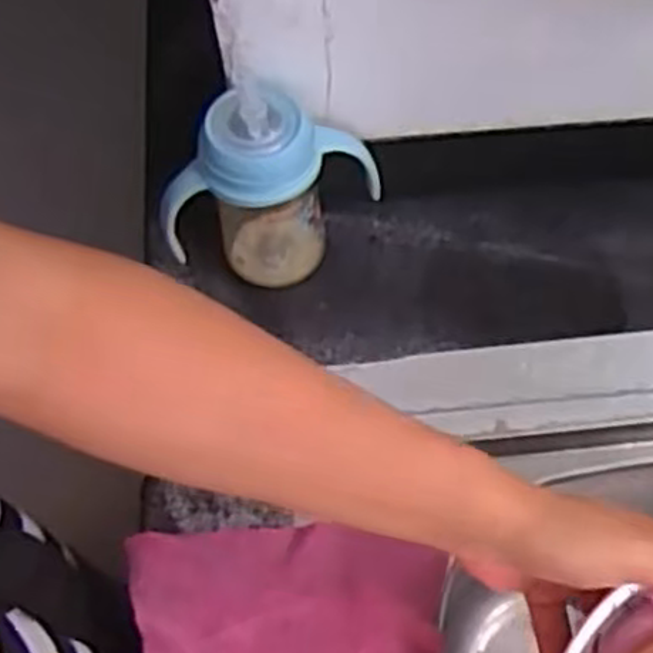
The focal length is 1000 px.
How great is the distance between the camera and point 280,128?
0.53 meters

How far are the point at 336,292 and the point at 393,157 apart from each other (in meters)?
0.09

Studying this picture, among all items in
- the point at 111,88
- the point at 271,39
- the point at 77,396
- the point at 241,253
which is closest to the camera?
the point at 77,396

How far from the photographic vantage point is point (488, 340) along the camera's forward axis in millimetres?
607

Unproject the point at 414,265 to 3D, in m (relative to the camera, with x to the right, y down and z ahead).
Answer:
(0.056, -0.039, 0.639)

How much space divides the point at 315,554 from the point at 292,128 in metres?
0.23

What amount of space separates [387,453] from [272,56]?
23.4cm

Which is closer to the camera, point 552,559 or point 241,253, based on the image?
point 552,559

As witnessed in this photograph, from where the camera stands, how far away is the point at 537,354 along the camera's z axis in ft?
1.96

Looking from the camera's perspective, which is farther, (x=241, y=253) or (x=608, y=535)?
(x=241, y=253)

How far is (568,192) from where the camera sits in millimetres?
636

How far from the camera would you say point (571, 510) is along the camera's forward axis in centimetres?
42.6

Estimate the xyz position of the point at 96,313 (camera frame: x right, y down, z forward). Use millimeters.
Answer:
(-89, -5, 395)

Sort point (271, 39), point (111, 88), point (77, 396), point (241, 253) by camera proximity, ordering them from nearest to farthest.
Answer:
point (77, 396) < point (271, 39) < point (241, 253) < point (111, 88)

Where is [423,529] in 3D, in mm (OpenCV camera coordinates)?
(42, 89, 438)

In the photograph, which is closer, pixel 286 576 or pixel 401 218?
pixel 286 576

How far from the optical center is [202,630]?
0.53m

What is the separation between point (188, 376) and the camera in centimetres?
41.5

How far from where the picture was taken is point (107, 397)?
15.97 inches

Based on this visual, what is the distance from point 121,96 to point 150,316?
150.6 cm

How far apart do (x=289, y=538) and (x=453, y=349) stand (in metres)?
0.15

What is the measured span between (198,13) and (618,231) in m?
0.34

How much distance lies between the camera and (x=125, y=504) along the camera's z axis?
2.858ft
